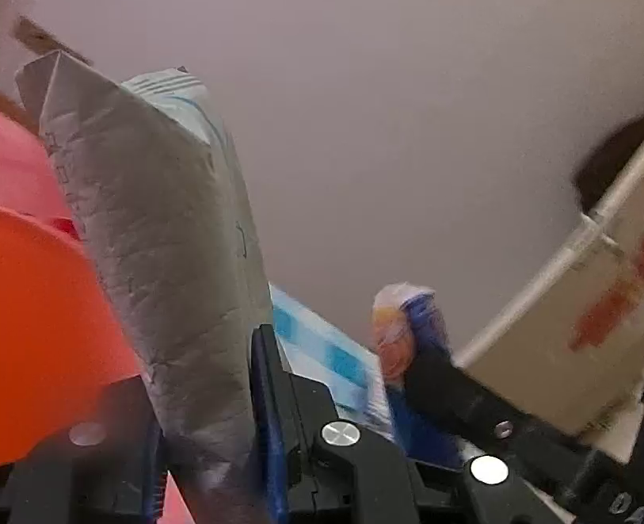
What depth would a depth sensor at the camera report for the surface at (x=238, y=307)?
0.09 m
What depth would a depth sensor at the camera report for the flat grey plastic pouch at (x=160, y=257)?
0.08 m
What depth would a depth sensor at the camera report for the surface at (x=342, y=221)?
1.65 m
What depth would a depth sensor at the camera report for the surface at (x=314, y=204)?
1.63 m
